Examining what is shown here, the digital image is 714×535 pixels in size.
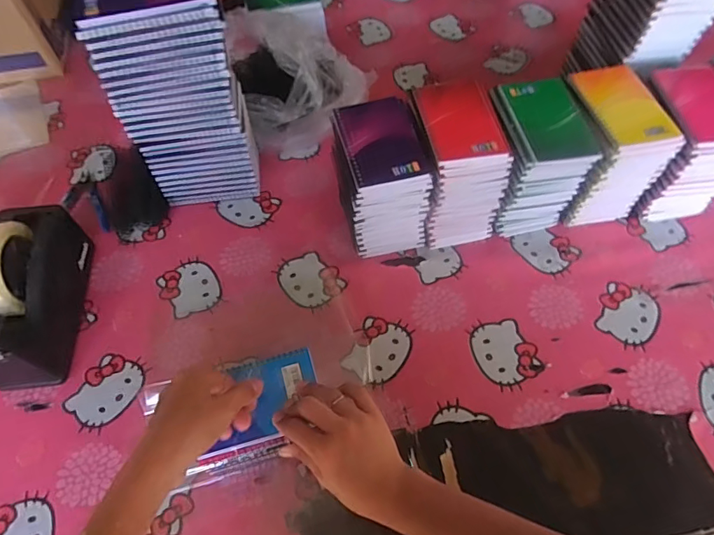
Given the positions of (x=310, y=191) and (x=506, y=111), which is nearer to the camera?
(x=506, y=111)

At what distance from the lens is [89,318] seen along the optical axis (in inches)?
24.02

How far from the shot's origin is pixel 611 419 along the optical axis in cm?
53.8

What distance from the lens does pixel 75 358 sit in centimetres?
58.1

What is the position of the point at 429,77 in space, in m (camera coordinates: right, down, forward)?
(0.130, -0.340, 0.859)

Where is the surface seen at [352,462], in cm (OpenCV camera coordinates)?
(-0.4, 17.3, 42.7)

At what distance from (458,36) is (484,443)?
749mm

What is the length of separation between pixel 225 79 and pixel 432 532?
500 millimetres

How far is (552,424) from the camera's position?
1.761ft

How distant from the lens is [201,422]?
39.0 centimetres

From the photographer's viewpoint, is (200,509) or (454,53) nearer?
(200,509)

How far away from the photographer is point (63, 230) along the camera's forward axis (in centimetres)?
59.9

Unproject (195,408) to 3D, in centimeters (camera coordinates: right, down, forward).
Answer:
(-13.1, 11.5, 39.1)

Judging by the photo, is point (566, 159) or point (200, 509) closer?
point (200, 509)

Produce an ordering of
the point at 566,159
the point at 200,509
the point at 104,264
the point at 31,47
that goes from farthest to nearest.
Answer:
the point at 31,47 > the point at 104,264 > the point at 566,159 > the point at 200,509

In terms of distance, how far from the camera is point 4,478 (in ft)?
1.69

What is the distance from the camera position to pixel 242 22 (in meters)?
0.77

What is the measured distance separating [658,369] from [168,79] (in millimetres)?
657

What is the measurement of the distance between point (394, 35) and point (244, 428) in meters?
0.78

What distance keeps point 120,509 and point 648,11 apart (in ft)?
2.53

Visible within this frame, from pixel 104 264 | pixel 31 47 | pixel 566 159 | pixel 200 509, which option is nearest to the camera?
pixel 200 509

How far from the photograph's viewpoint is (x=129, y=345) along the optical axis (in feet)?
1.94

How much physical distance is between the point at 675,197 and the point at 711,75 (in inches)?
6.25
